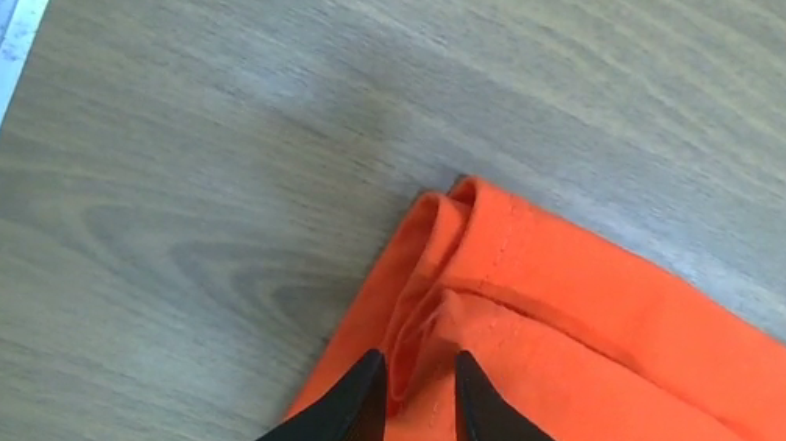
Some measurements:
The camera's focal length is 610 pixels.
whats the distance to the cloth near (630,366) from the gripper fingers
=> Estimated at 72mm.
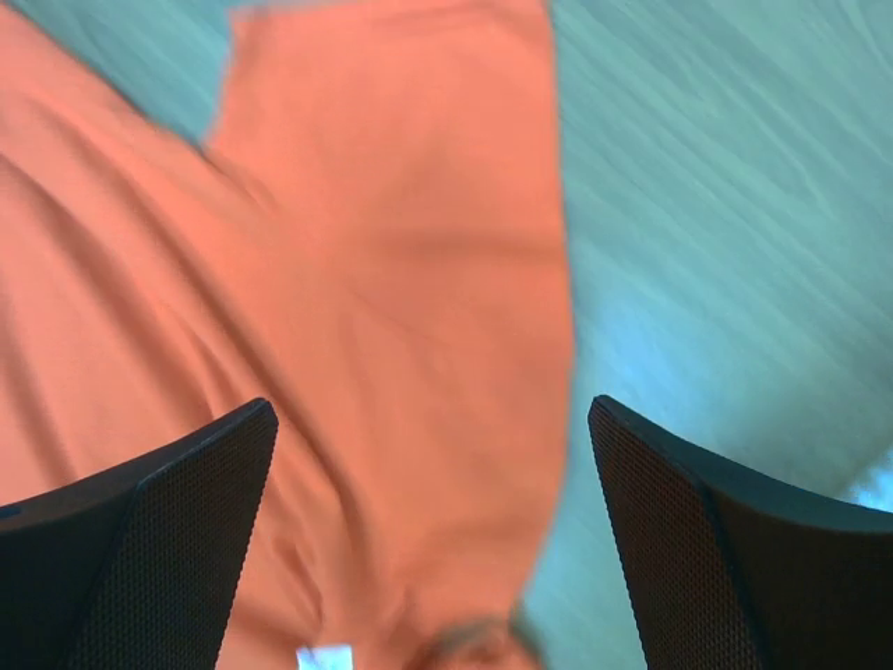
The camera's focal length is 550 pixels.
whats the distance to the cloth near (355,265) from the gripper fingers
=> Estimated at 138mm.
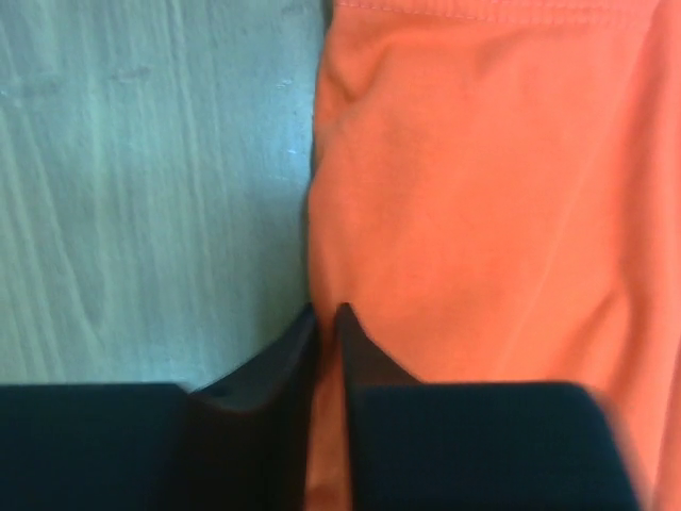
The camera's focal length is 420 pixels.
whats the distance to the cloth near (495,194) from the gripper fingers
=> Estimated at 71mm.
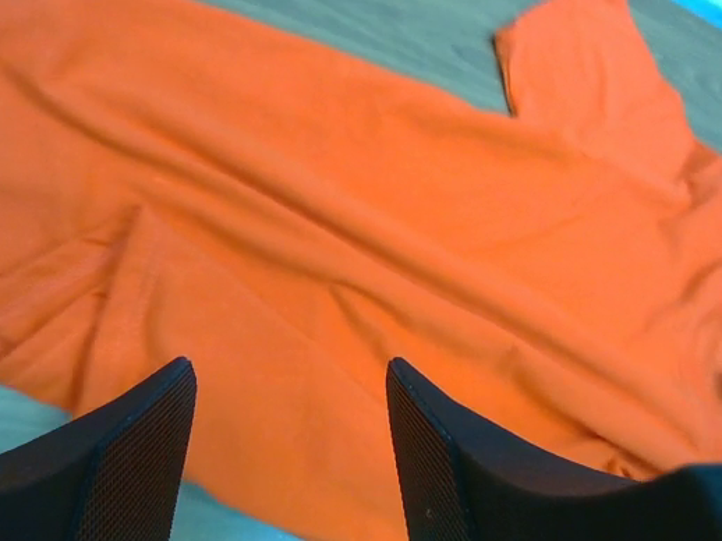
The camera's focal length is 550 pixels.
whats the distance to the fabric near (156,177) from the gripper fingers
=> Estimated at 183mm.
